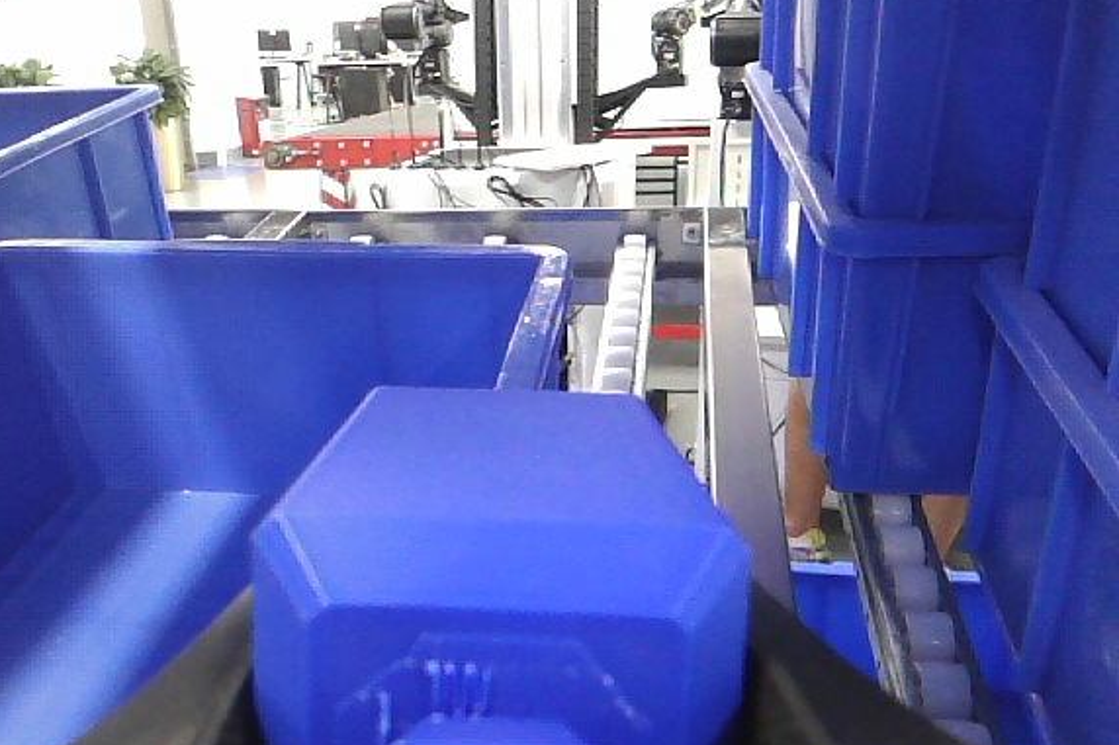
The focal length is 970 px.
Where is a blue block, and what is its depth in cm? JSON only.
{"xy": [486, 556], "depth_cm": 8.6}
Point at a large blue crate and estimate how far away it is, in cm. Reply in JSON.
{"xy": [94, 409], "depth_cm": 61.8}
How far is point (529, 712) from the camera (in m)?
0.080
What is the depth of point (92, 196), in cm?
91.3
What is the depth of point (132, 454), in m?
0.631
